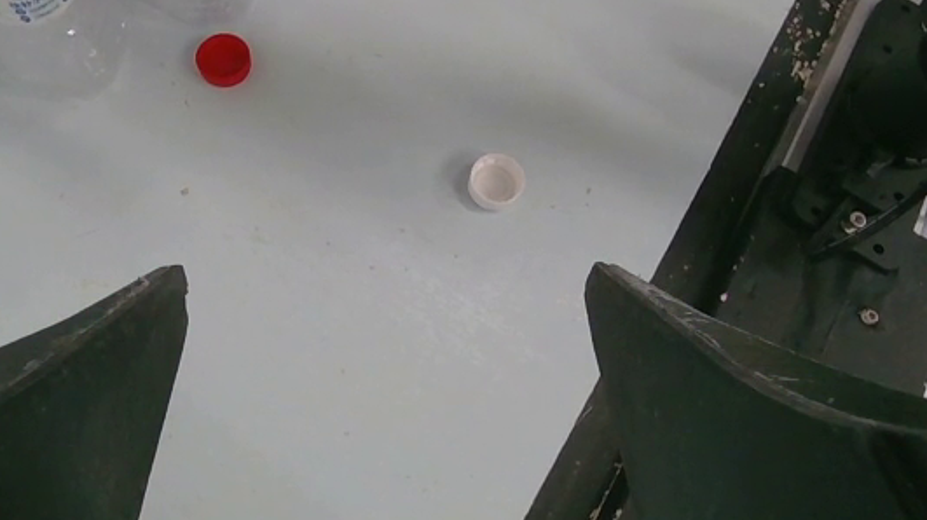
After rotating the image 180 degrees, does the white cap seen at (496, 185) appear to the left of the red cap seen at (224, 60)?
Yes.

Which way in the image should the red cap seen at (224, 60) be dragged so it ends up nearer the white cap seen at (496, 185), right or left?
Right.

